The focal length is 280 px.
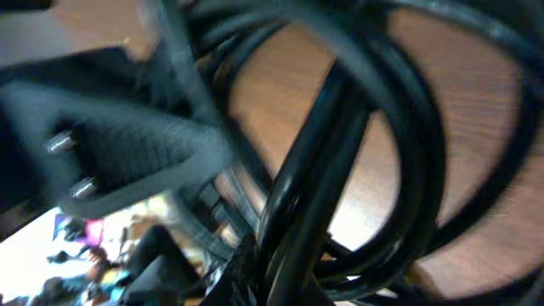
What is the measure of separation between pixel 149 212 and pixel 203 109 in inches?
105.82

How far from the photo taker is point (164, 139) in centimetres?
9.9

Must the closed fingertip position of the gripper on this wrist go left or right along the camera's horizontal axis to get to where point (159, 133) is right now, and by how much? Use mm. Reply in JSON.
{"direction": "left", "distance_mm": 39}

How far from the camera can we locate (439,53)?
23.1 centimetres

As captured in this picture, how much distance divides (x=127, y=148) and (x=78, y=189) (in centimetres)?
3.3

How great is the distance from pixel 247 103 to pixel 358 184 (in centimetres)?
36.2

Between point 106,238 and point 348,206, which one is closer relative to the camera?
point 348,206

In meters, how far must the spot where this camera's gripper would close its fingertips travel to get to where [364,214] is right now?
0.197

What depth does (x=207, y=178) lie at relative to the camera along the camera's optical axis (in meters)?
0.107

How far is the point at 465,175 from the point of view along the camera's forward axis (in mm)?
196

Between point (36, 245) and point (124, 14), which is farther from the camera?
point (36, 245)

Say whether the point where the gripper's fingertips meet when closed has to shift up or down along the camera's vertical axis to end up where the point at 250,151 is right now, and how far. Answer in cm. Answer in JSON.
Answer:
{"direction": "up", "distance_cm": 3.5}

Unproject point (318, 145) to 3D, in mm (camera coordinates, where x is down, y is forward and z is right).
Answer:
(-2, 89, 16)

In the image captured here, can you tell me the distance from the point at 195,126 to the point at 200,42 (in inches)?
1.10

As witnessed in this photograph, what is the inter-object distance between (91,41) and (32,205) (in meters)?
0.724

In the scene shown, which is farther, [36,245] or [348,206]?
[36,245]

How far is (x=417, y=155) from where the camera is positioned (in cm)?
9.2

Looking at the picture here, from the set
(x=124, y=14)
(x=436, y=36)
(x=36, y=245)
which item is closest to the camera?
(x=436, y=36)

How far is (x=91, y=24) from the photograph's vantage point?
2.186 ft

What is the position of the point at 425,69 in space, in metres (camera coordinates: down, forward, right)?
(-0.072, 0.240, 0.137)

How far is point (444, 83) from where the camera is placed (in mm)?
223

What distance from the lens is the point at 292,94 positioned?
42.9 cm

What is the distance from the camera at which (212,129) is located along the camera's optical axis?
0.098 meters

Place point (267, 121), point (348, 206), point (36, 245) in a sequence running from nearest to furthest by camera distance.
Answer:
1. point (348, 206)
2. point (267, 121)
3. point (36, 245)

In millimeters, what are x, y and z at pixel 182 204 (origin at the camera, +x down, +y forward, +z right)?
(24, 124, -39)

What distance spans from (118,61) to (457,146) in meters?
0.227

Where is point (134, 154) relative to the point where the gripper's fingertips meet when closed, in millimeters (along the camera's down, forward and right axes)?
(-34, 8, -50)
